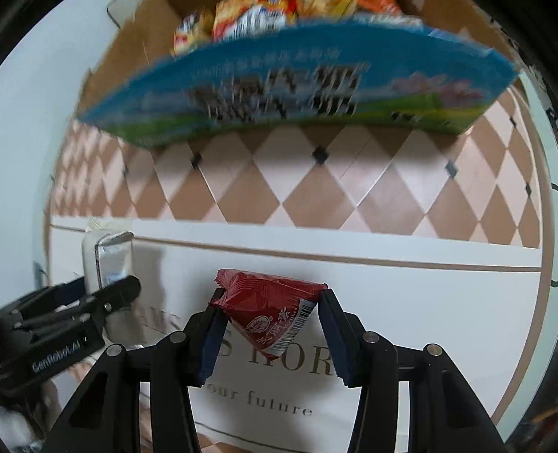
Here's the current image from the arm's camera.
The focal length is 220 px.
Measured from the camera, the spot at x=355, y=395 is 13.9 centimeters away.
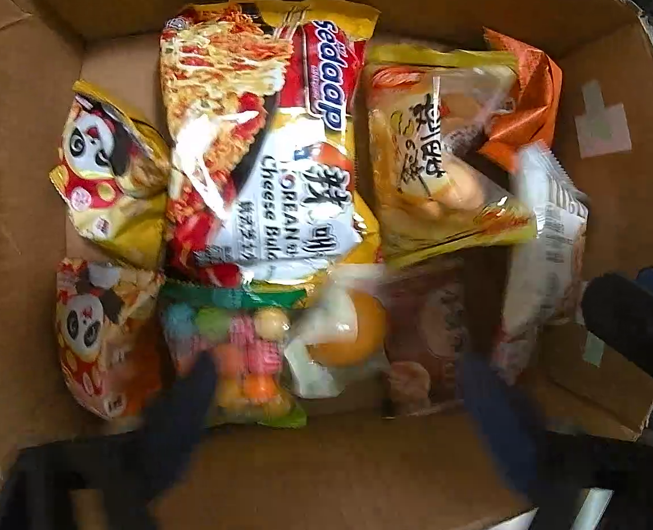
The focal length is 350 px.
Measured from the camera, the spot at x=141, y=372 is 13.4 centimeters away.
